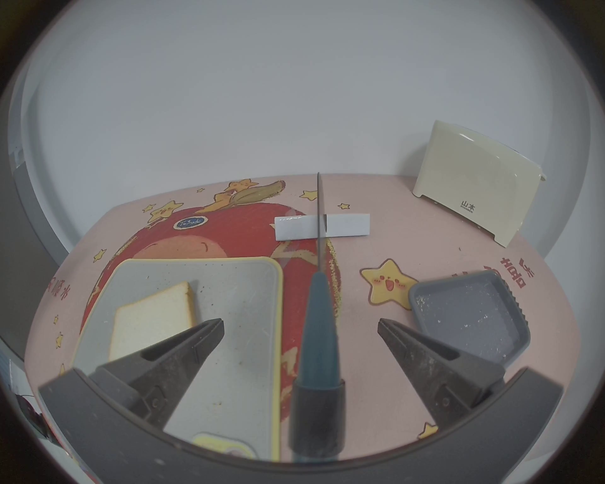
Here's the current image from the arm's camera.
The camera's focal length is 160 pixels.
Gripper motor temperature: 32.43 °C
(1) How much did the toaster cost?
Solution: Can't tell from the photo.
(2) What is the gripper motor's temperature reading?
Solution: The gripper motor temperature reads 32.43 °C.
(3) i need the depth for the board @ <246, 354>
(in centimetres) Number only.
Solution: 10.3
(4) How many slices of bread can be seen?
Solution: There is one slice of bread.
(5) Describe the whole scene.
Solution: A gripper is over a pink table covering with cartoon designs, with a teal-handled knife pointing away between its jaws. A slice of bread lies on a grey board with a yellow edge on the left, while a cream toaster and a dark grey square dish are on the right. A white strip lies near the knife's blade, and the wall behind is plain and pale.
